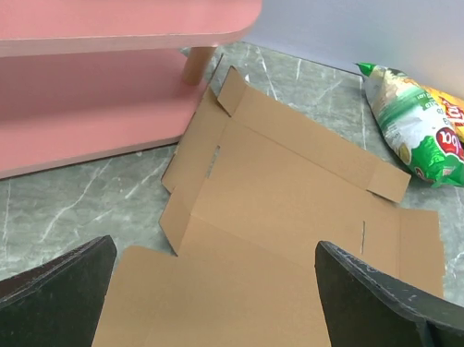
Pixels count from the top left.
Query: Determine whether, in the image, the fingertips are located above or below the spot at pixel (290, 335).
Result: above
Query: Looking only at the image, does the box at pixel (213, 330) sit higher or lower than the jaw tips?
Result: lower
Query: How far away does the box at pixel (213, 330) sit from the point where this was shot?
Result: 0.400 m
